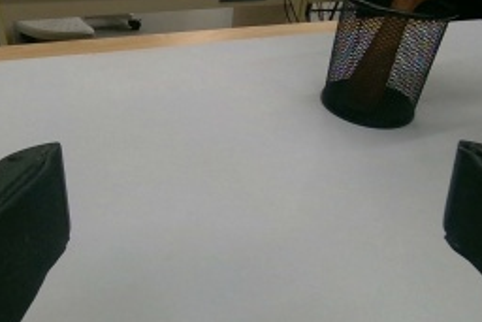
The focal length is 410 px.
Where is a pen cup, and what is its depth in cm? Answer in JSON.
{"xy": [386, 42], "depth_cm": 30.4}
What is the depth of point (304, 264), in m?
0.216
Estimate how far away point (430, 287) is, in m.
0.208
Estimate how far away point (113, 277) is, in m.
0.201
